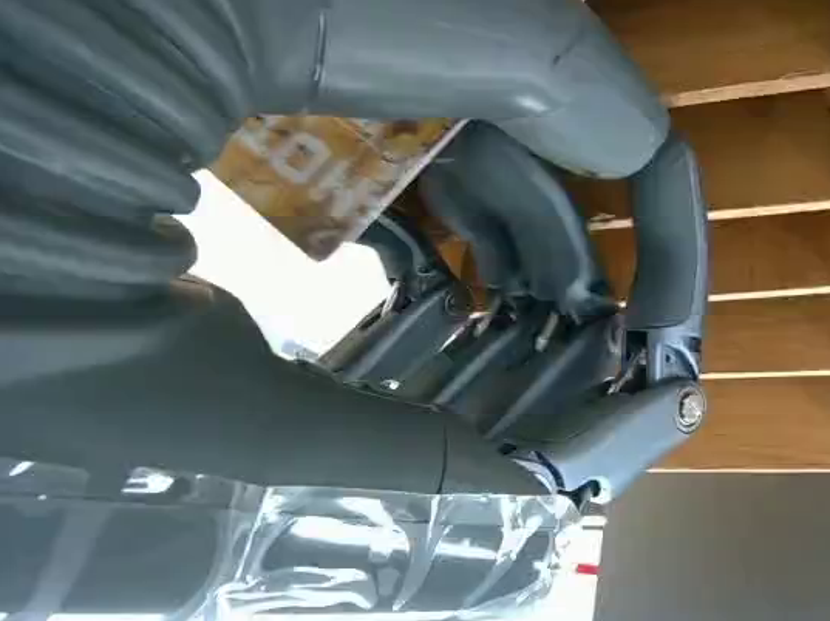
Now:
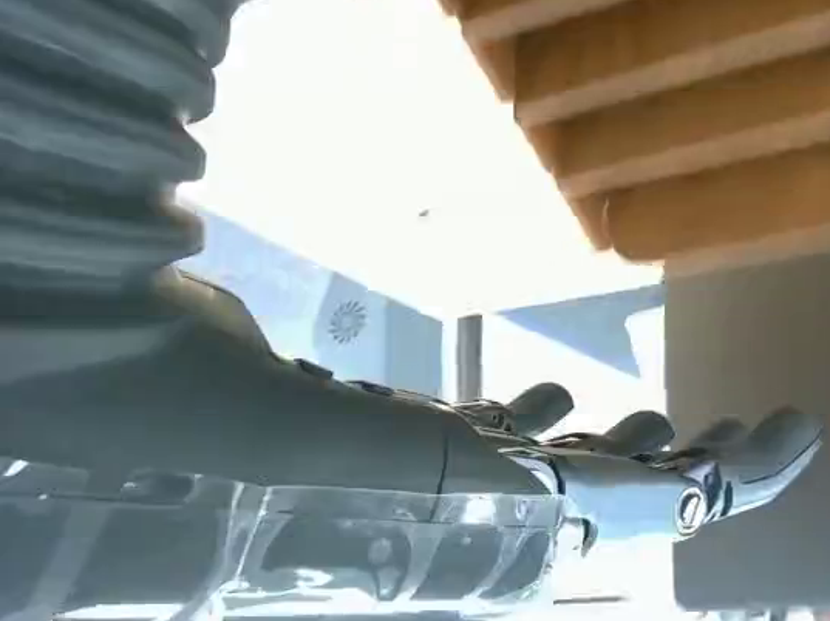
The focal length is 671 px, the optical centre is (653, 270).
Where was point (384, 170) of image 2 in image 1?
[359, 271]
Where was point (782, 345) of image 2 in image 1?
[722, 529]
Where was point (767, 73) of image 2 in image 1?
[718, 314]
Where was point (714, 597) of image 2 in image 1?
out of view
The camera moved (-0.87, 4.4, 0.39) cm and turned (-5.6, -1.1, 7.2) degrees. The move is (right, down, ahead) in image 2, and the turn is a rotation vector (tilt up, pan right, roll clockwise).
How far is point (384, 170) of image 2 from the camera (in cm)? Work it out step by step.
In image 1: (359, 271)
Lens distortion: small
Corrected for the turn = (359, 271) rotated by (5.6, 1.1, -7.2) degrees = (372, 242)
Disparity in y = 242 - 170 = 72 px
Pixels from centre = 242 - 270 = -28 px
Depth = (focal length × move down - pixels from centre × move ahead) / disparity = (671 × 4.4 - (-28) × 0.39) / 72 = (2952.4 - (-10.92)) / 72 = 2963.32 / 72 = 41.2 cm
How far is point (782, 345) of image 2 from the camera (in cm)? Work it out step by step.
In image 1: (722, 529)
Lens distortion: small
Corrected for the turn = (722, 529) rotated by (5.6, 1.1, -7.2) degrees = (760, 446)
Disparity in y = 446 - 345 = 101 px
Pixels from centre = 446 - 270 = 176 px
Depth = (focal length × move down - pixels from centre × move ahead) / disparity = (671 × 4.4 - 176 × 0.39) / 101 = (2952.4 - 68.64) / 101 = 2883.76 / 101 = 28.6 cm
